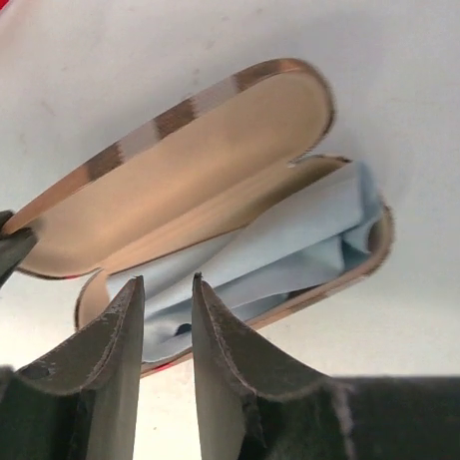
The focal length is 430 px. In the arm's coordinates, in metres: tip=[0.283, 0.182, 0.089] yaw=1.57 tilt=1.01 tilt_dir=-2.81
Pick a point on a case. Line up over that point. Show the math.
Case: at (213, 182)
Spot straight below the gripper: (222, 279)
Gap right in the picture: about -0.004 m
Gap up in the picture: about 0.045 m
Picture right, in the arm's axes = (cos(yaw), sin(yaw)) = (cos(1.57), sin(1.57)) = (0.001, 1.000)
Picture up, in the arm's axes = (-sin(yaw), cos(yaw)) = (-1.000, 0.001)
Move = gap right * picture right + gap up * picture up = -0.004 * (0.001, 1.000) + 0.045 * (-1.000, 0.001) = (-0.045, -0.004) m
Target = tip + move = (0.283, 0.182) + (-0.045, -0.004) = (0.238, 0.178) m
Length of the move = sqrt((-0.045)^2 + (-0.004)^2) = 0.045 m
Already lined up (within 0.02 m)? 0.045 >= 0.02, so no
